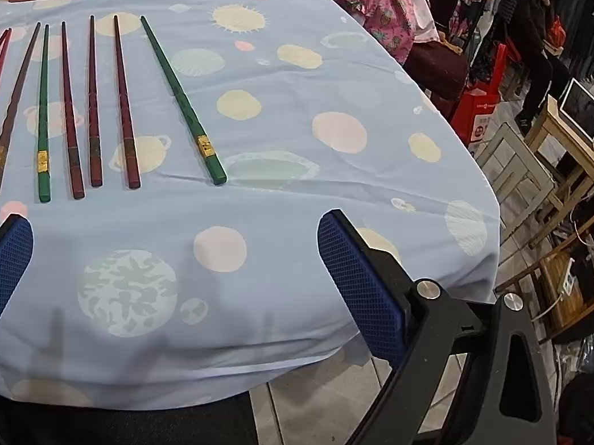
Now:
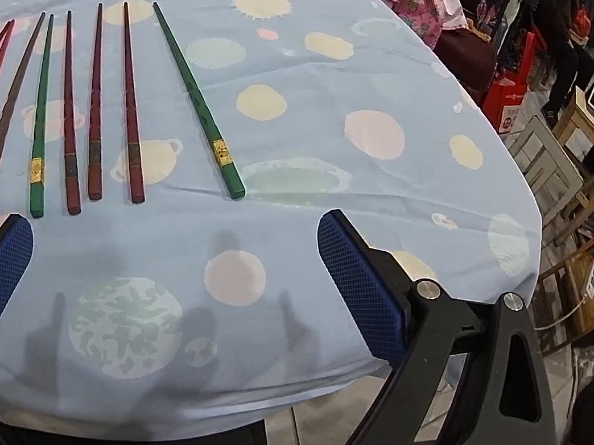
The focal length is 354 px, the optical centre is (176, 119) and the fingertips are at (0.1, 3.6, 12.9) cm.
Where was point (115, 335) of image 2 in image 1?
[119, 298]
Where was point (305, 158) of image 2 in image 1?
[278, 151]
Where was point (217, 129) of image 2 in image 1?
[201, 126]
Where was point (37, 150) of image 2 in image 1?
[42, 145]
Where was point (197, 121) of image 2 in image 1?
[183, 120]
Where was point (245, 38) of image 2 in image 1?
[224, 50]
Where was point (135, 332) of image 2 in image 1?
[136, 296]
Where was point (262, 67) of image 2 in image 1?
[239, 75]
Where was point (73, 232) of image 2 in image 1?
[78, 214]
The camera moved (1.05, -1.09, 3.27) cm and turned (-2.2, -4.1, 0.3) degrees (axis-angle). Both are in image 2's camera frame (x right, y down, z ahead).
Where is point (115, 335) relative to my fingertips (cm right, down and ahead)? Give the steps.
In image 1: (119, 298)
Lens distortion: too large to triangulate
Depth ≈ 13.6 cm
Right of the camera ≈ -2.8 cm
Down from the camera ≈ 9.7 cm
From the fingertips = (right, down, depth) - fingertips = (-2.8, 9.7, 13.6) - (0.1, 3.6, 12.9) = (-2.9, 6.1, 0.7) cm
Between the fingers? no
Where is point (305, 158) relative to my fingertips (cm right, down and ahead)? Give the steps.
In image 1: (278, 151)
Lens distortion: small
Without the rotation = (278, 151) rotated by (2.2, 4.1, -0.3) degrees = (306, 137)
Disparity in y = 137 - 158 = -21 px
Pixels from centre = 137 - 119 = 18 px
Depth = (focal length × move down - pixels from centre × move ahead) / disparity = (354 × (-1.09) - 18 × 3.27) / (-21) = (-385.86 - 58.86) / (-21) = -444.72 / (-21) = 21.2 cm
Right of the camera ≈ 8.1 cm
Down from the camera ≈ 2.5 cm
From the fingertips = (right, down, depth) - fingertips = (8.1, 2.5, 21.2) - (0.1, 3.6, 12.9) = (8.0, -1.1, 8.3) cm
Between the fingers? no
